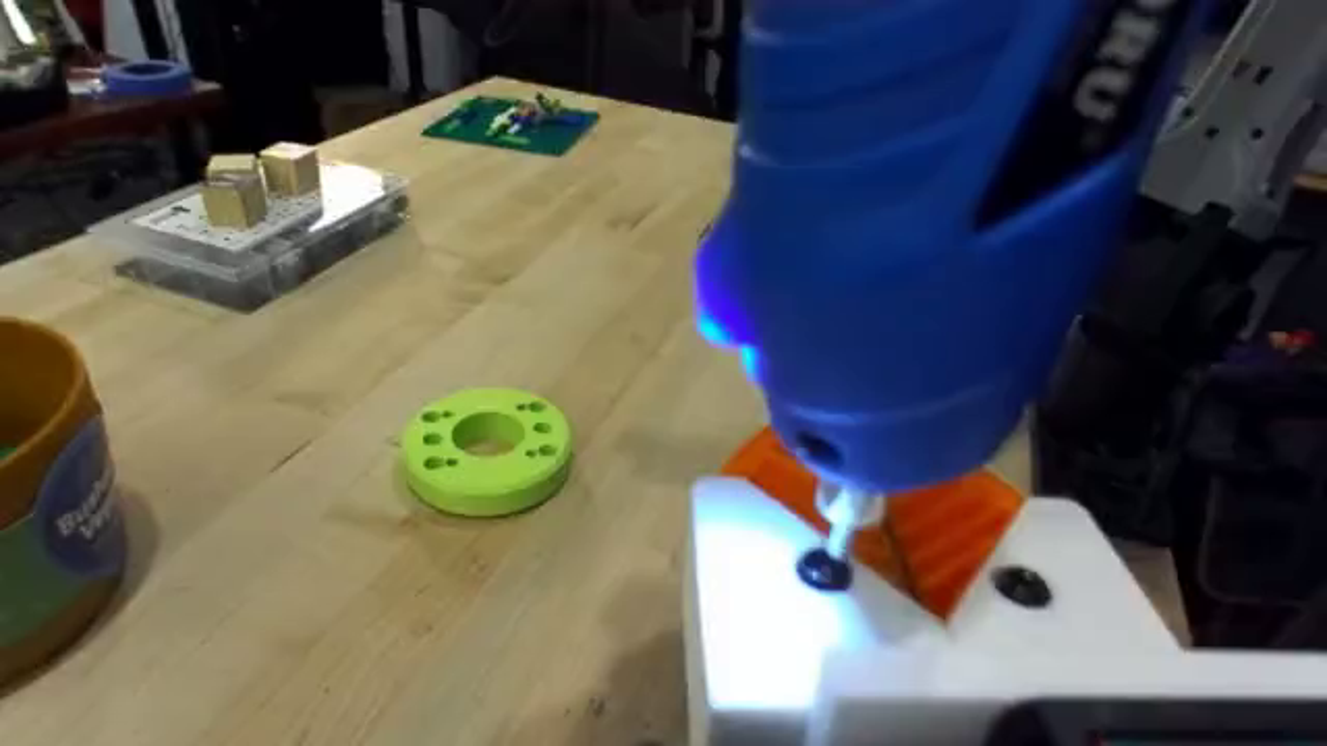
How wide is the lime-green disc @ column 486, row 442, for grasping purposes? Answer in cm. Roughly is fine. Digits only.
9
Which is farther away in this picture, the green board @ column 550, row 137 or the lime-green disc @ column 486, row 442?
green board
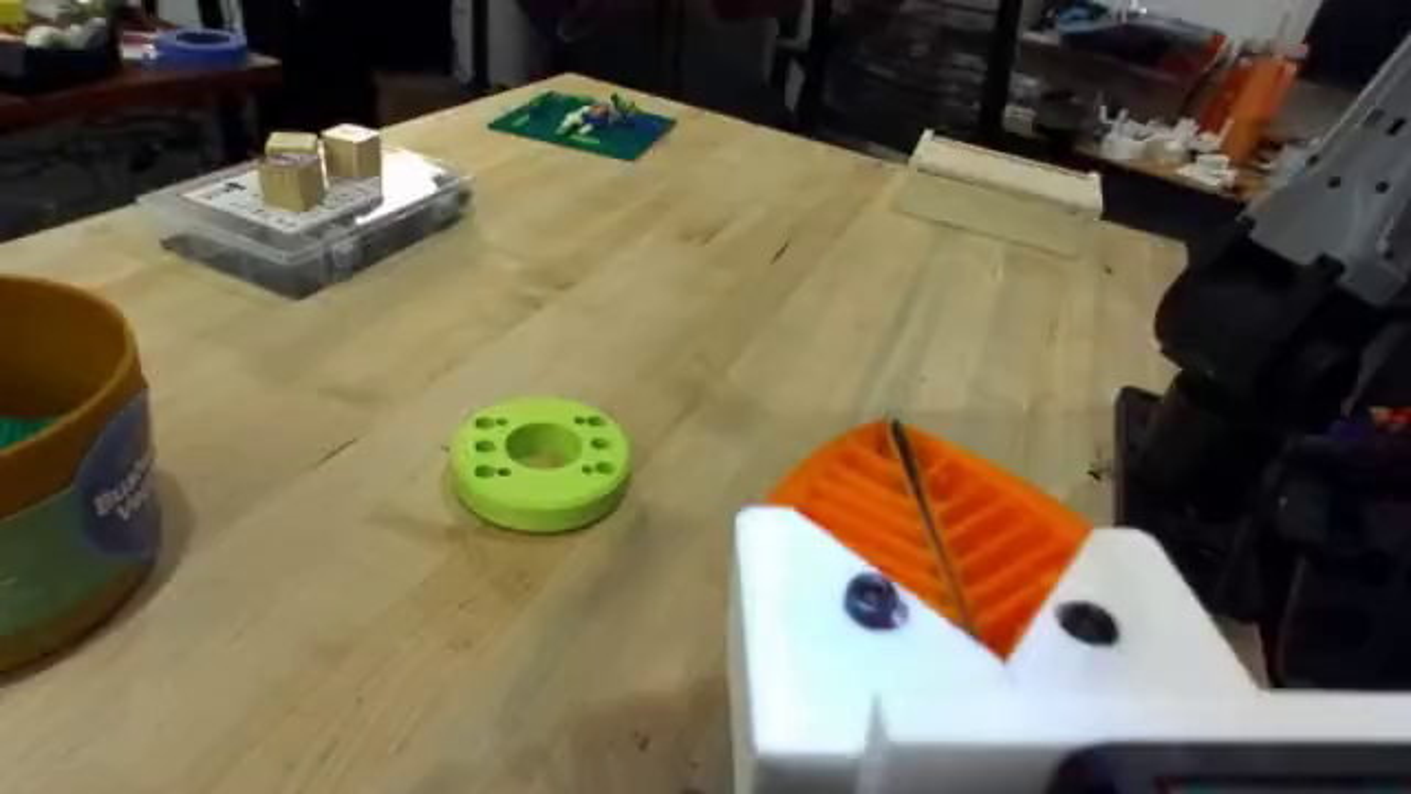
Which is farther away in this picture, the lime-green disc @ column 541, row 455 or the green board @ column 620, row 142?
green board
